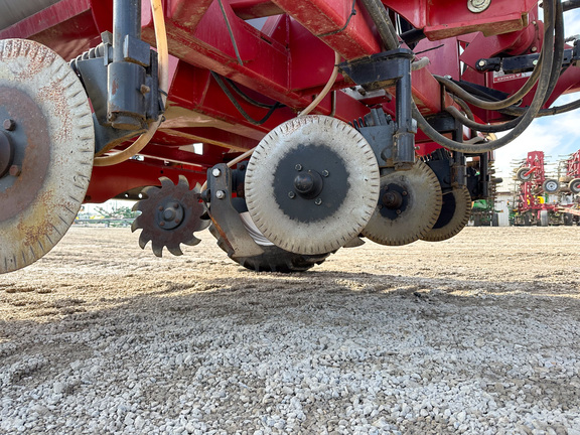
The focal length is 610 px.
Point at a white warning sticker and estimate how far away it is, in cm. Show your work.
Pixel: (509, 77)
Endpoints: (493, 78), (531, 75)
Size in the image = √((531 − 493)² + (78 − 75)²) = 38 px
Physical size ≈ 23.7 cm
Depth = focal length × physical size / size in the image = 610 × 23.7 / 38 = 380.4 cm
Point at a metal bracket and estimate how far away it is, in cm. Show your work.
Pixel: (402, 83)
Endpoints: (377, 54), (413, 164)
Size in the image = √((413 − 377)² + (164 − 54)²) = 116 px
Physical size ≈ 50.6 cm
Depth = focal length × physical size / size in the image = 610 × 50.6 / 116 = 266.1 cm
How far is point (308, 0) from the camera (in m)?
2.32
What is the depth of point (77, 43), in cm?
283.5
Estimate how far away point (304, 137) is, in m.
2.70
